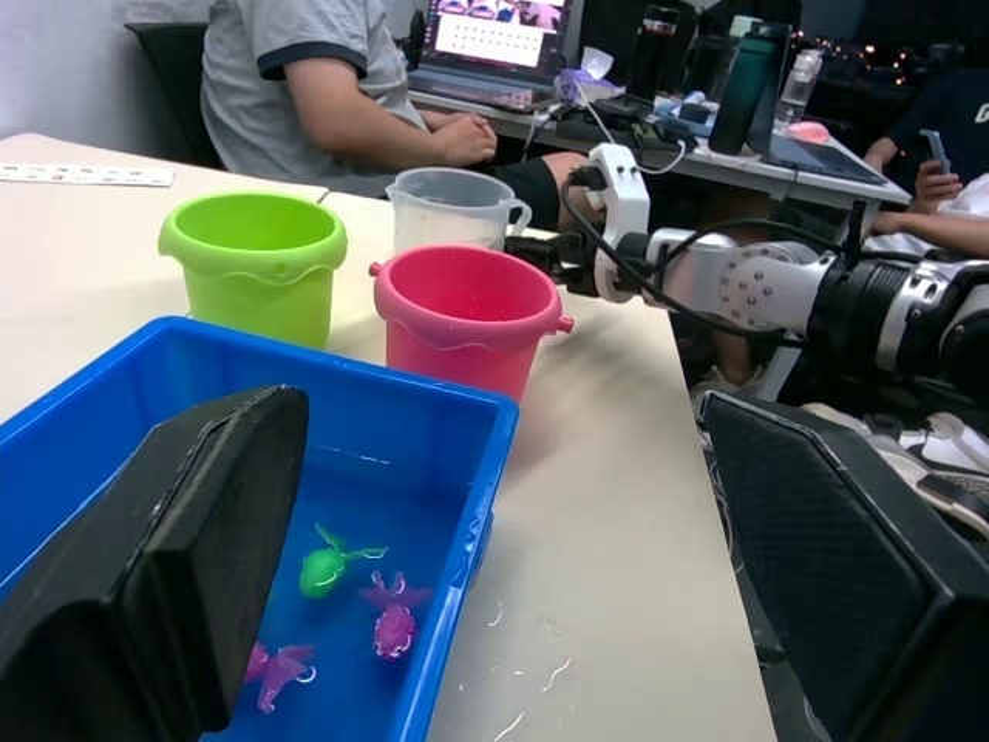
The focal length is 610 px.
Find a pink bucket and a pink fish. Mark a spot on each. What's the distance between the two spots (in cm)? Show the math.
Pink bucket: at (444, 292), depth ~ 41.4 cm
Pink fish: at (275, 671), depth ~ 23.8 cm
Offset in the image plane ~ 18.0 cm
Depth offset = 41.4 - 23.8 = 17.6 cm
Distance = sqrt(offset in the image plane**2 + depth offset**2) = sqrt(18.0**2 + 17.6**2) = 25.2 cm
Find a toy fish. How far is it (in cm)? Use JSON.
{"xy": [396, 625], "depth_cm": 25.6}
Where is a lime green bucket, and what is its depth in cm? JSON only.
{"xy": [258, 255], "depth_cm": 36.7}
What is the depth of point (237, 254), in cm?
36.5
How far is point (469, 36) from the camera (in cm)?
144.5
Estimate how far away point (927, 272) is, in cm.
33.7
